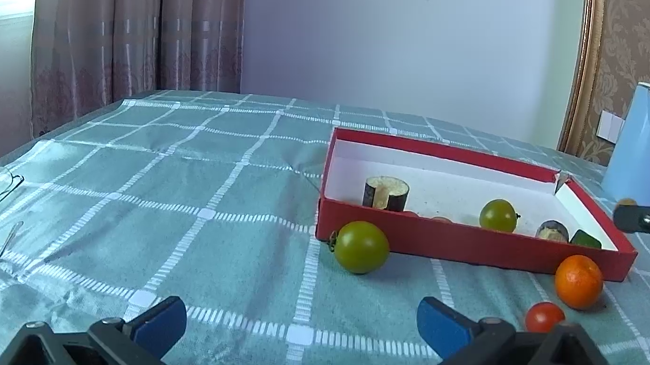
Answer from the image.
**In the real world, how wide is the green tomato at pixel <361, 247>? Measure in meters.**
Something like 0.035 m.

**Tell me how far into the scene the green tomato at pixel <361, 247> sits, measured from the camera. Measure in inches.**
The depth is 8.4 in.

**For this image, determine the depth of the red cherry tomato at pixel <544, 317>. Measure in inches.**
I'd say 6.8 in.

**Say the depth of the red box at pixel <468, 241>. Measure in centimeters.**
Roughly 23.5 cm.

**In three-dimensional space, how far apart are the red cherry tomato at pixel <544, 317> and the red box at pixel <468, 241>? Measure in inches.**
My estimate is 3.2 in.

